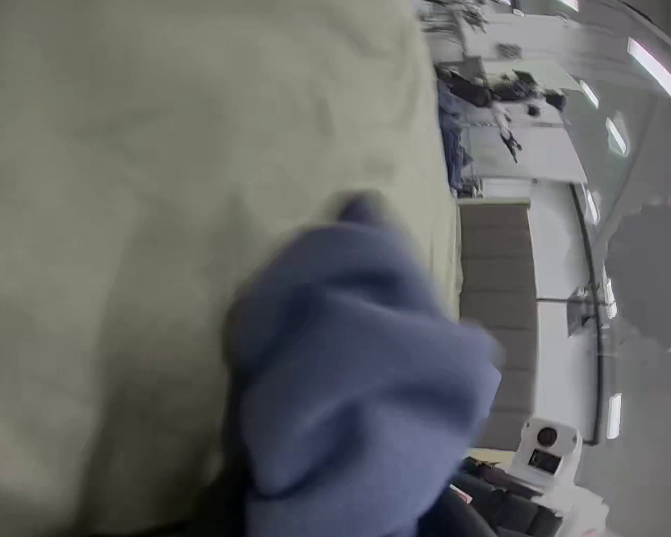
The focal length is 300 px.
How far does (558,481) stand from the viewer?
0.427 ft

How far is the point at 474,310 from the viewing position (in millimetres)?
1151

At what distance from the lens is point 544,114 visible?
2.884 meters

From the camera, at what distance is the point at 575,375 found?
5221mm

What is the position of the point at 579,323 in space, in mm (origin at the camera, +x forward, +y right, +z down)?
(5647, 5953, 1083)

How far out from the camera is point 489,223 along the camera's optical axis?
1305 mm

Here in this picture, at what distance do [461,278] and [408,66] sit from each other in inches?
38.70

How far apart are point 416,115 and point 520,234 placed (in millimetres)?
1164

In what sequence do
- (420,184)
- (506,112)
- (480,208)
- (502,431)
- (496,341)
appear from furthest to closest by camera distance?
(506,112) > (480,208) > (496,341) > (502,431) > (420,184)

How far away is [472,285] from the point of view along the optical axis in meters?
1.202

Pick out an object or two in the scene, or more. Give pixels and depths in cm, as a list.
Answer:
- cloth (348, 406): 5.8 cm

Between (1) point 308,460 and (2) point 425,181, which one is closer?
(1) point 308,460

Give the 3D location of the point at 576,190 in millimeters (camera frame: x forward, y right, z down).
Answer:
(7045, 7166, -2704)

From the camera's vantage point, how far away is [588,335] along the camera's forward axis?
213.91 inches

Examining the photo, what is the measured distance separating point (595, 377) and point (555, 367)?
3.691 ft

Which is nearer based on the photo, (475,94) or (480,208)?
(480,208)

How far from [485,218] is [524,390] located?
806 millimetres

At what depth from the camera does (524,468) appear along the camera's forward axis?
0.154 m
